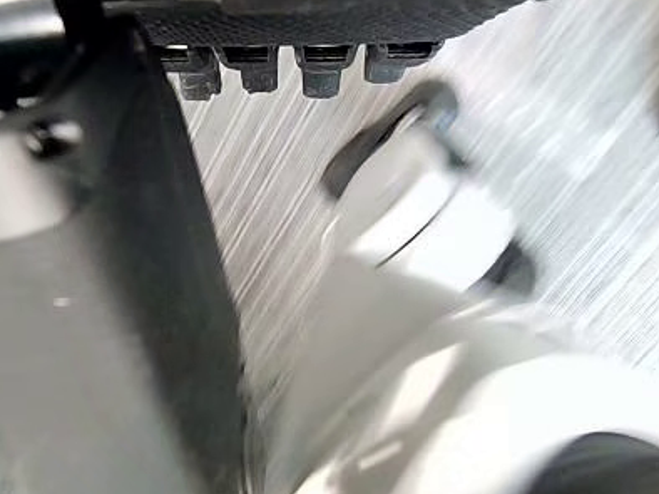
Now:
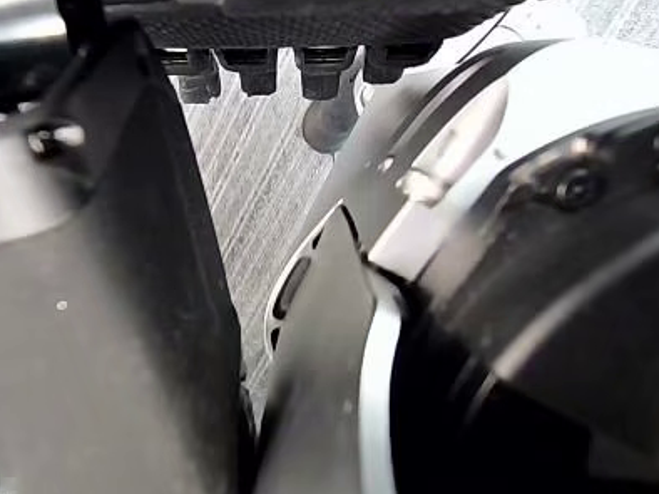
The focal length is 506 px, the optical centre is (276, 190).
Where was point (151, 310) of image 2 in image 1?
on the gripper
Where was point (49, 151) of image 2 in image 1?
on the gripper
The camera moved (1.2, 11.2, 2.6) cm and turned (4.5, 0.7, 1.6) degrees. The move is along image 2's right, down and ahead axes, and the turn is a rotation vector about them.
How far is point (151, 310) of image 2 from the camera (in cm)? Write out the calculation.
Match in image 1: it moves with the camera, so can't triangulate
Depth ≈ 5.2 cm
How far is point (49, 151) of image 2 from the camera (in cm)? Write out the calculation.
Match in image 1: it moves with the camera, so can't triangulate
Depth ≈ 4.3 cm
